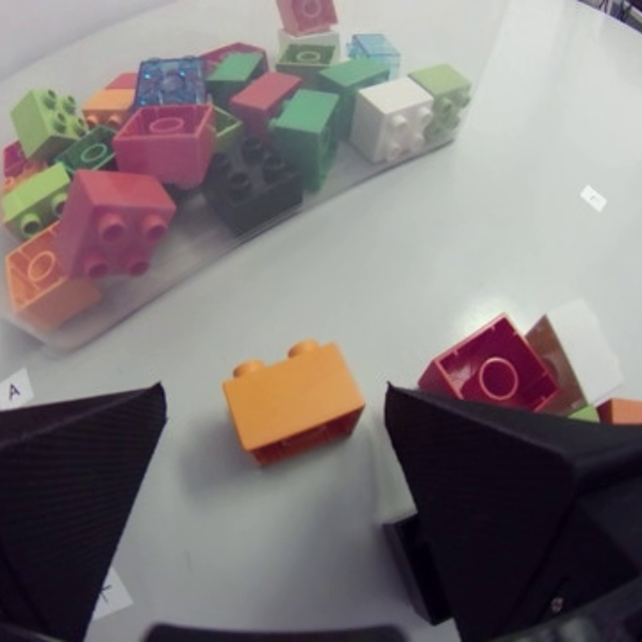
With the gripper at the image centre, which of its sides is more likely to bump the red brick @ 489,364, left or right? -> Right.
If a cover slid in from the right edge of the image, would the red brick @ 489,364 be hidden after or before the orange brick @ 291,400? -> Before.
